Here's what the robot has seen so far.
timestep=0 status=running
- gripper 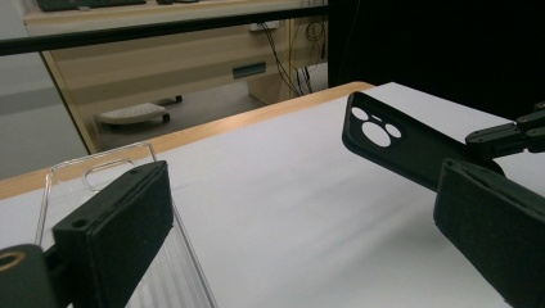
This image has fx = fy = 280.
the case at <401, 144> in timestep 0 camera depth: 24 cm
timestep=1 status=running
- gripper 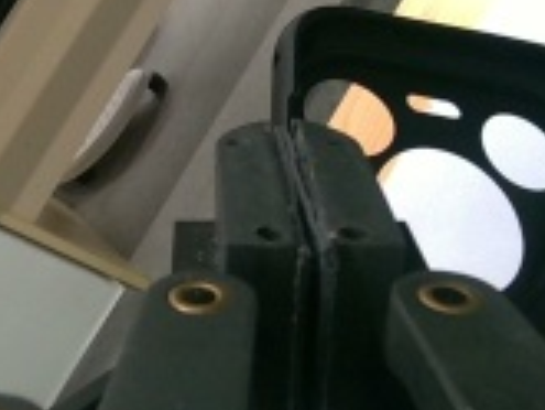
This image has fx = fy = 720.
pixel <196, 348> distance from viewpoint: 7 cm
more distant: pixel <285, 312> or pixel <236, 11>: pixel <236, 11>
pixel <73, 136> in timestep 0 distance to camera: 126 cm
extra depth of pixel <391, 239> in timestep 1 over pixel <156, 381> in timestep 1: 2 cm
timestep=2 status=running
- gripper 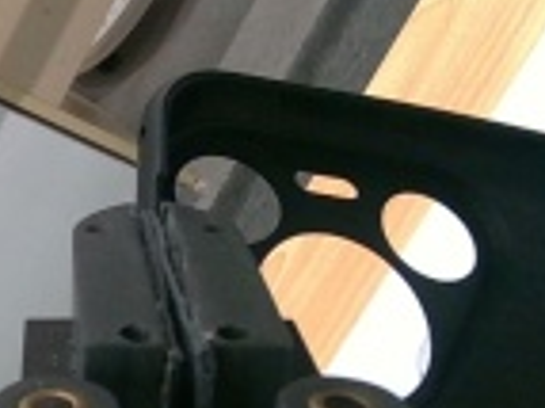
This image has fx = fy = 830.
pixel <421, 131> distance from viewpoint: 14 cm
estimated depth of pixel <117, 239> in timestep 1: 180 cm
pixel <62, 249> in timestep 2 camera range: 144 cm
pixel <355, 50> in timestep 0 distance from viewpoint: 144 cm
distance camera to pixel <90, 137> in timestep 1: 190 cm
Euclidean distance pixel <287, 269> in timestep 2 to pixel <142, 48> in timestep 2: 155 cm
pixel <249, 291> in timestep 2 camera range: 9 cm
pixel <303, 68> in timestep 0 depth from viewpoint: 180 cm
